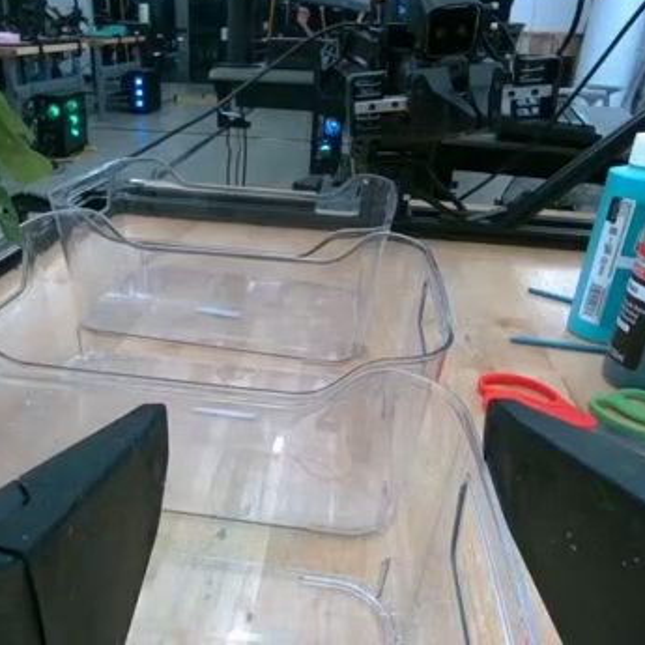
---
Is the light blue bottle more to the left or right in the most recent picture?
right
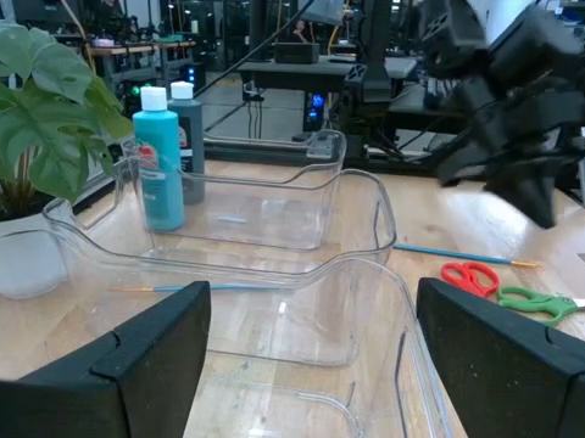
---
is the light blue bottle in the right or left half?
left
